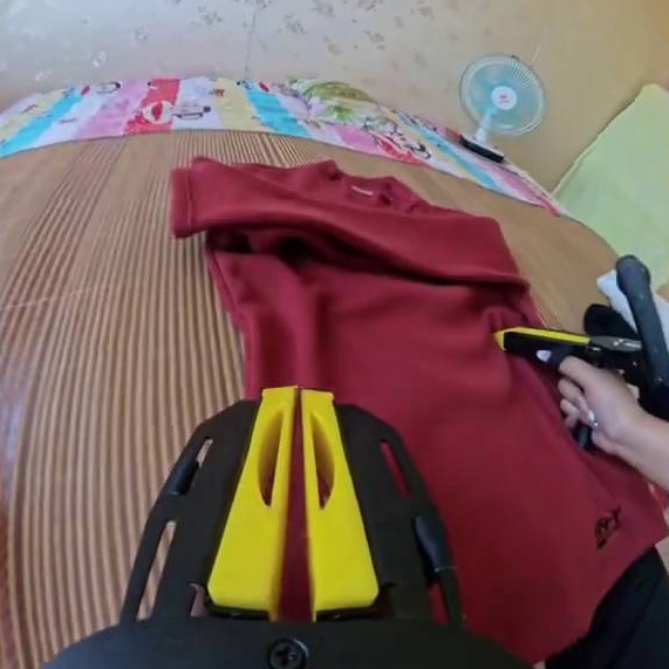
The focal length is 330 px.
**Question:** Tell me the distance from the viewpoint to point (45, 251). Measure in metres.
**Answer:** 0.307 m

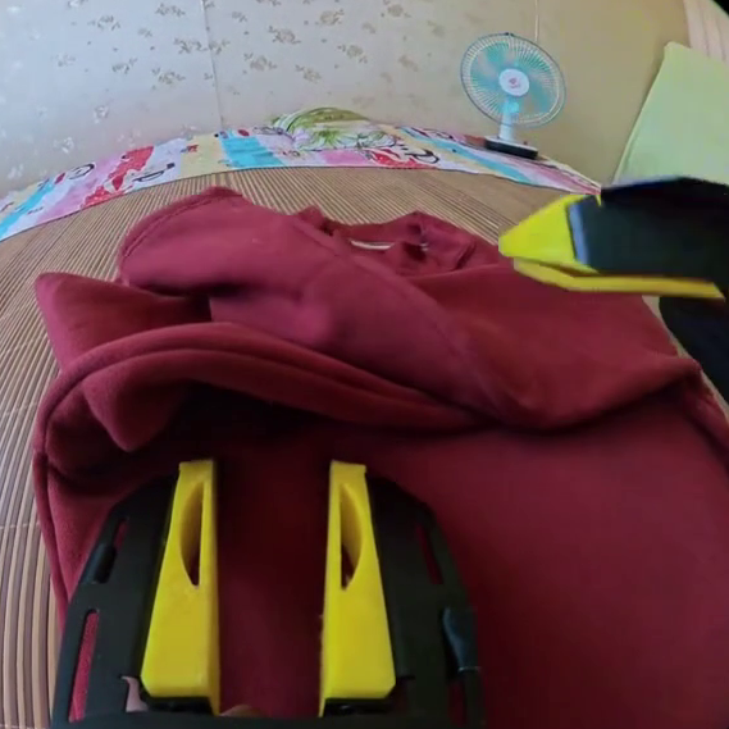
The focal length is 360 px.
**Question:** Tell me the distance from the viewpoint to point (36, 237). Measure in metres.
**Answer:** 0.509 m

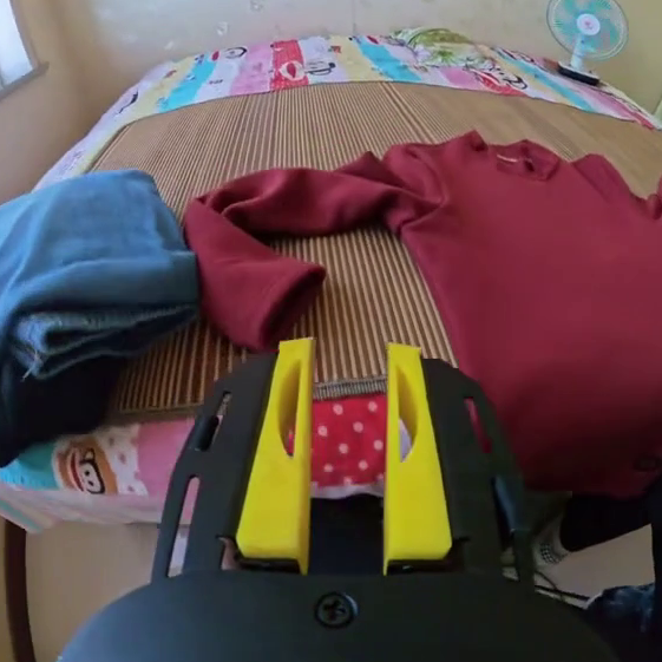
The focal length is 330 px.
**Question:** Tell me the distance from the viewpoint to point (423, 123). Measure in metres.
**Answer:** 0.638 m

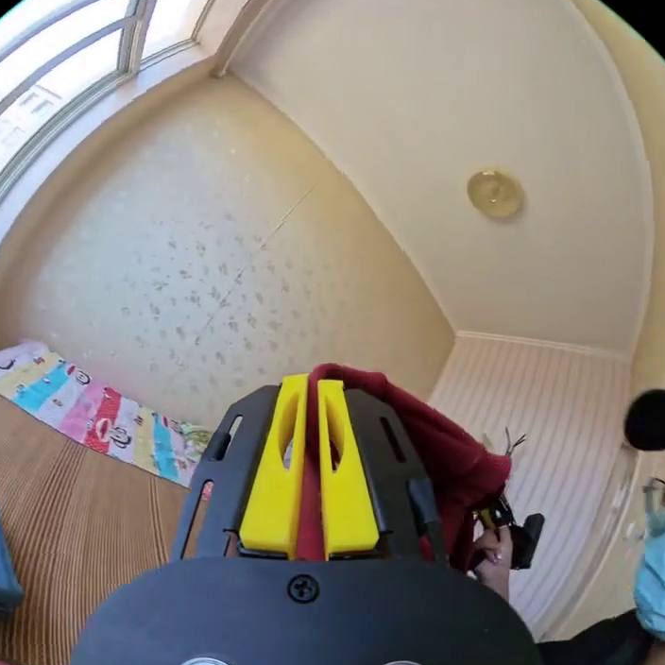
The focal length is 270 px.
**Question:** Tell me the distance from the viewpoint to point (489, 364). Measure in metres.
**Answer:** 3.131 m

